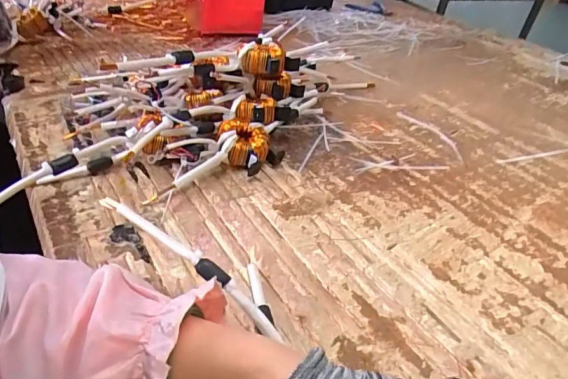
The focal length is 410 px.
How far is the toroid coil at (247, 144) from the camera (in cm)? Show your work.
Edges: (248, 123), (248, 175)
Real span: about 6.9 cm
Apparent span = 175 - 123 = 52 px
Depth = focal length * real span / apparent span = 410 * 6.9 / 52 = 54.4 cm
